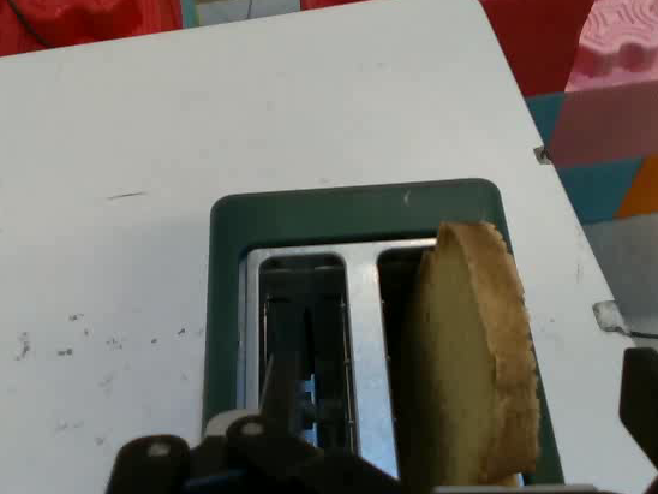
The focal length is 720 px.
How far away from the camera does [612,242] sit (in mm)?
1151

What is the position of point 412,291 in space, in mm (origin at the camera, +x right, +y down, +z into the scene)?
(36, 19, 311)

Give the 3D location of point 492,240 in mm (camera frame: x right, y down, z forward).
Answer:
(55, -2, 244)

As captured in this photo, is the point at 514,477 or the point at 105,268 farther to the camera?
the point at 105,268

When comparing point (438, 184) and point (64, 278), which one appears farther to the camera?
point (64, 278)

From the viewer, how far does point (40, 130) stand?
1.838 feet

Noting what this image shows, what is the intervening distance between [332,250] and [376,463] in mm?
88

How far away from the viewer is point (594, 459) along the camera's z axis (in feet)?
1.327

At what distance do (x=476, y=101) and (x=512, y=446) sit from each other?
0.393 metres

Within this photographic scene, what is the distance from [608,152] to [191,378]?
774 mm

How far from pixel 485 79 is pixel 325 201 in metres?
0.312

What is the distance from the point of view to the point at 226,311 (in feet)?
0.942

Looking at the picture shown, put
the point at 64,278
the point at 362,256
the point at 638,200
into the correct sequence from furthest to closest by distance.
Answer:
the point at 638,200 → the point at 64,278 → the point at 362,256

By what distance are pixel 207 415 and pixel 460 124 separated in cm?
35.3

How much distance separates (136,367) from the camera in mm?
446

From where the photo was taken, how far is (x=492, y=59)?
1.921 ft

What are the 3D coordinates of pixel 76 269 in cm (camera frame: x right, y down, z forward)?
(-16.9, 1.5, 48.8)

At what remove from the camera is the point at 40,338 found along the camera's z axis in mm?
460

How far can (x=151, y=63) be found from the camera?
597mm

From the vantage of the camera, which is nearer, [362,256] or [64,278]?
[362,256]

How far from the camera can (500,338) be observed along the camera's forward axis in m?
0.218

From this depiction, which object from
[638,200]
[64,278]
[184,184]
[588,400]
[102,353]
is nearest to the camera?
[588,400]

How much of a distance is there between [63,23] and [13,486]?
1.458 ft
